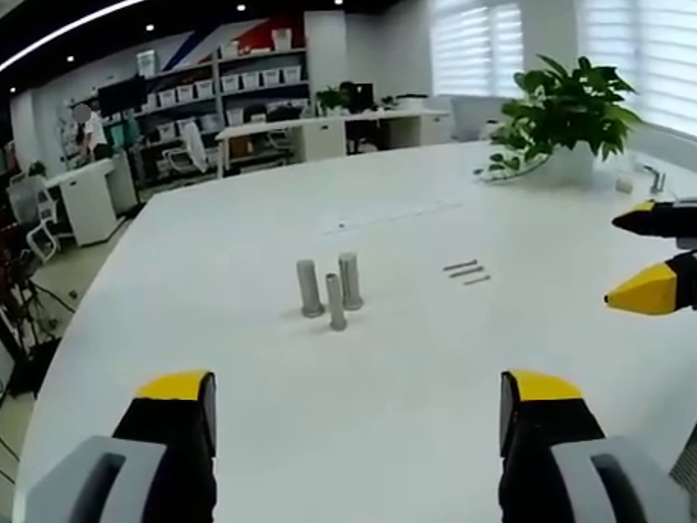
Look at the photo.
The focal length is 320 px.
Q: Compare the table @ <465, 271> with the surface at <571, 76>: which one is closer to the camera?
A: The table @ <465, 271>
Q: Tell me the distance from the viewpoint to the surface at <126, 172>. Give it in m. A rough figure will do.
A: 3.11 m
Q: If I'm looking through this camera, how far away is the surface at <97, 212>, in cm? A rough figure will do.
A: 258 cm
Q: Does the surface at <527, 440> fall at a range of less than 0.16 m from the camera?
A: Yep
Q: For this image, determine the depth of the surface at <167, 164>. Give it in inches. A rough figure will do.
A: 152 in
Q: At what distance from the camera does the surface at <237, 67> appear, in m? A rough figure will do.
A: 4.44 m
